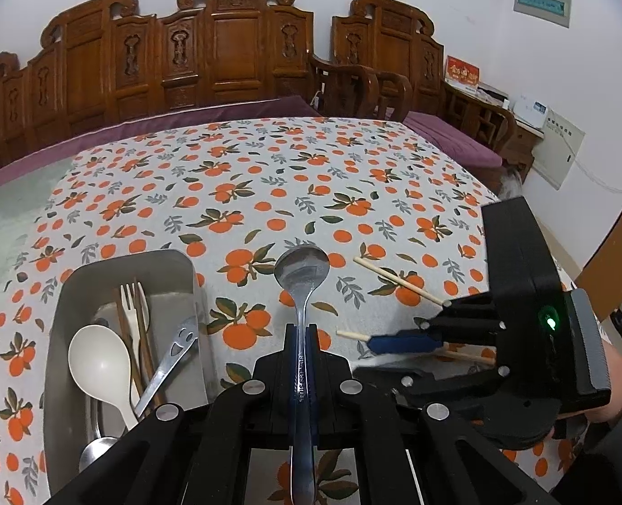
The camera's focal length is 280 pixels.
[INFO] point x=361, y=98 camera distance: 76.1 cm.
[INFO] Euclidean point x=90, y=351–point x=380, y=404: 20.8 cm.
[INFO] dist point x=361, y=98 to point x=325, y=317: 76.4 cm.
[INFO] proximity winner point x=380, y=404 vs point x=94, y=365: Point x=380, y=404.
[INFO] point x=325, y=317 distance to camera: 23.9 cm.
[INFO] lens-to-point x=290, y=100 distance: 108.5 cm.
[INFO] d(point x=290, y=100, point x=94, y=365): 120.3 cm.
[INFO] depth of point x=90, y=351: 15.2 cm.
